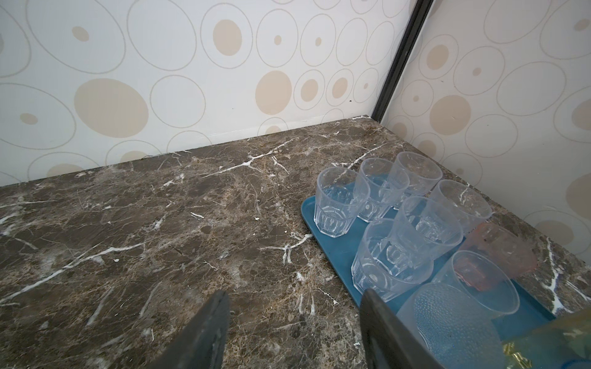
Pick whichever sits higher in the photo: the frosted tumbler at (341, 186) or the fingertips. In the photo, the frosted tumbler at (341, 186) appears higher than the fingertips.
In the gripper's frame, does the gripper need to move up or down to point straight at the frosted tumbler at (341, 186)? It's down in the gripper's frame.
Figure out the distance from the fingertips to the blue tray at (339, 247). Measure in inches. 10.7in, roughly.
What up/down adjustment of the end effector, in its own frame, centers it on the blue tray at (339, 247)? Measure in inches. It's 6.4in down in the gripper's frame.
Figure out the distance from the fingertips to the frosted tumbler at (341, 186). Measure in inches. 11.6in, roughly.
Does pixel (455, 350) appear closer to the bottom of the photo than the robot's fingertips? Yes.
